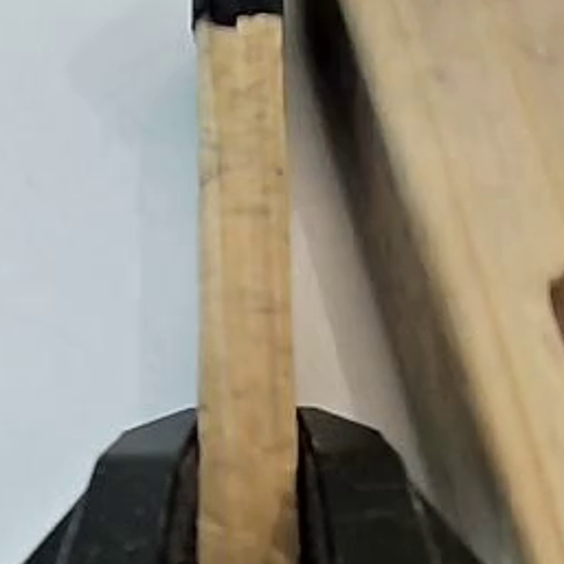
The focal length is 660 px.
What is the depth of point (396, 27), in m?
0.09
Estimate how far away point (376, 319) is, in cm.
10.6
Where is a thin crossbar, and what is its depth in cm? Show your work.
Location: (244, 290)
Edge pixels: (198, 359), (292, 355)
Span in the image = sqrt((292 - 198)^2 + (359 - 355)^2) = 94 px
True span: about 1.1 cm
Distance from the camera = focal length * true span / span in the image = 660 * 1.1 / 94 = 7.7 cm
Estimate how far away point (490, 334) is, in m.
0.08
